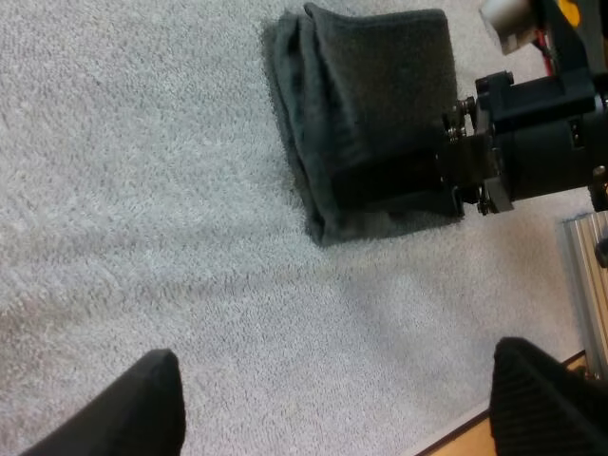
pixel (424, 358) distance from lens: 40 centimetres
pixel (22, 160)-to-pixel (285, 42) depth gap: 10 centimetres
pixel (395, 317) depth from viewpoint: 39 centimetres
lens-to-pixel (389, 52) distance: 39 centimetres
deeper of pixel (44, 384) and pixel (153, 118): Pixel (153, 118)
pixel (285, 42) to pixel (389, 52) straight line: 8 centimetres
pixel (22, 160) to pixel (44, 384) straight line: 10 centimetres
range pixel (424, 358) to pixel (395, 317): 4 centimetres
